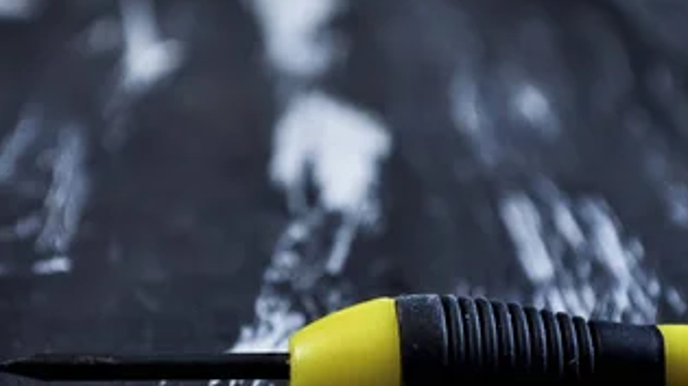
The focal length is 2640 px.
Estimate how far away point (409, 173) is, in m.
0.36
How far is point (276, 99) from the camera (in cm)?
38.5
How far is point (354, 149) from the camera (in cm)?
36.5
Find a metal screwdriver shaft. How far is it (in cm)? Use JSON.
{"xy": [151, 367], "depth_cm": 26.1}
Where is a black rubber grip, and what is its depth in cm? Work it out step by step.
Location: (520, 365)
Edges: (400, 358), (665, 374)
Apparent size = sqrt((665 - 400)^2 + (374 - 358)^2) = 265 px
True size ≈ 2.6 cm
Depth = focal length * true size / apparent size = 2640 * 2.6 / 265 = 25.9 cm
